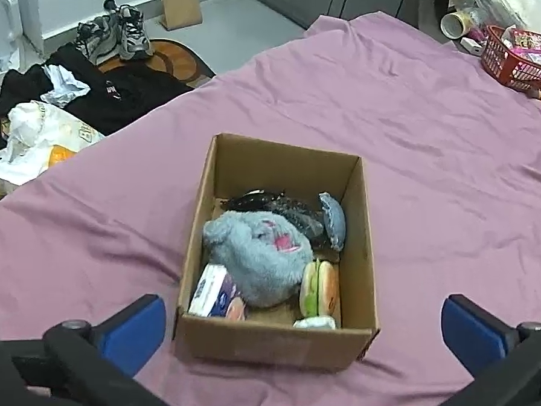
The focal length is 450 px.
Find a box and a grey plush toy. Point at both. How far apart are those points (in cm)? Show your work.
Box: pixel (241, 164), depth ≈ 45.2 cm
Grey plush toy: pixel (264, 254), depth ≈ 37.3 cm
Gap in the image plane ≈ 8.6 cm
Depth gap = 45.2 - 37.3 = 7.9 cm
Total distance = √(gap in the image plane² + depth gap²) = √(8.6² + 7.9²) = 11.7 cm
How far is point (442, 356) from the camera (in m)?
0.404
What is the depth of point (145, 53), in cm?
125.6
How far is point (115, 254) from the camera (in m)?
0.414
